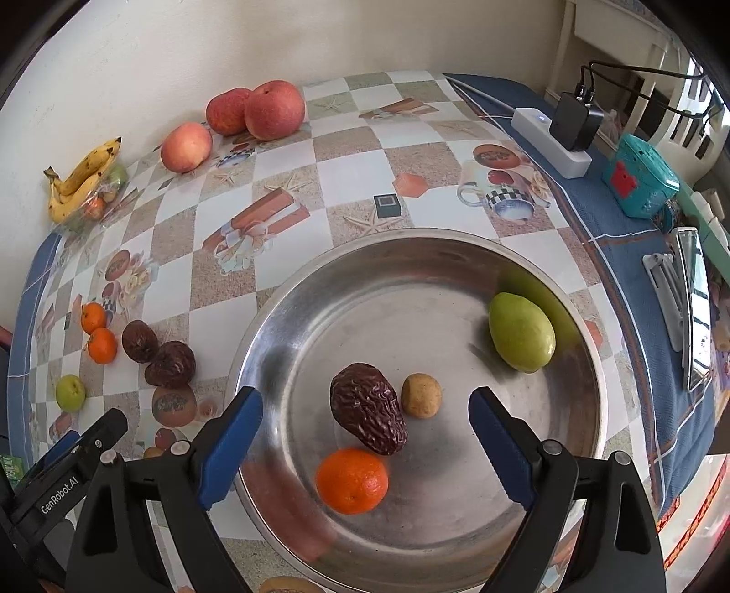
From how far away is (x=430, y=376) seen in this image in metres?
0.16

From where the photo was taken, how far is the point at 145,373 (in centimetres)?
17.2

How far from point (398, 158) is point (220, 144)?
0.866 ft

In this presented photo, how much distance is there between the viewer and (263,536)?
11.2 cm

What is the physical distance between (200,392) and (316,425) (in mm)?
96

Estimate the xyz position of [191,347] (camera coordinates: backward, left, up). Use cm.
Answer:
(-19.4, 13.8, -2.7)

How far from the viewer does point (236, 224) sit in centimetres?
22.9

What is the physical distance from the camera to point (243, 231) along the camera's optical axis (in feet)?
0.74

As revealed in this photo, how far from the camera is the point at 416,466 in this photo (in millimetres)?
152

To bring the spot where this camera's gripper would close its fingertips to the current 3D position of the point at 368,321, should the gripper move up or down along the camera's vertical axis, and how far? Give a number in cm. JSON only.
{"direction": "up", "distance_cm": 3.1}

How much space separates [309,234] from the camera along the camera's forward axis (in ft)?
0.72

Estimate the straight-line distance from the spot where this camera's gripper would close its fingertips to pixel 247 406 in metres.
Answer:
0.06

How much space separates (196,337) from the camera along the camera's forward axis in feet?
0.65

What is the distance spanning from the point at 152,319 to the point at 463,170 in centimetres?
32.3

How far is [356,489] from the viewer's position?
0.402 feet

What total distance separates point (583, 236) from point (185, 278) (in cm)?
37.2

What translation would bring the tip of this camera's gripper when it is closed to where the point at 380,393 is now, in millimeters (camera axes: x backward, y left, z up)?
(-13, -7, -5)

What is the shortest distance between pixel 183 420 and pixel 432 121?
39.4cm

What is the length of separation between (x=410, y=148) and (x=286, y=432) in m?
0.27

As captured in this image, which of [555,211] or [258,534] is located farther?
[555,211]

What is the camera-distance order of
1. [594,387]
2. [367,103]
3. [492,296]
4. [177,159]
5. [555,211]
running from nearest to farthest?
[594,387] → [492,296] → [555,211] → [177,159] → [367,103]

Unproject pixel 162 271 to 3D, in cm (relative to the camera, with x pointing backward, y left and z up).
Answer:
(-22.4, 20.1, 4.2)

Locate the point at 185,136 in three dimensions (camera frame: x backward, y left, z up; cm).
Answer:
(-24.1, 22.0, 21.9)

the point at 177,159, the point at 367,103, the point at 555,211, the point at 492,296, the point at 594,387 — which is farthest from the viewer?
the point at 367,103

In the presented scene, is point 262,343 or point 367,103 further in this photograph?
point 367,103

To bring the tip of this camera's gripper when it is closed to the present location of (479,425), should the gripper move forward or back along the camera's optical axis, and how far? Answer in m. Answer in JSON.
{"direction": "back", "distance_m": 0.029}

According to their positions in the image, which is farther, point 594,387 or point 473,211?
point 473,211
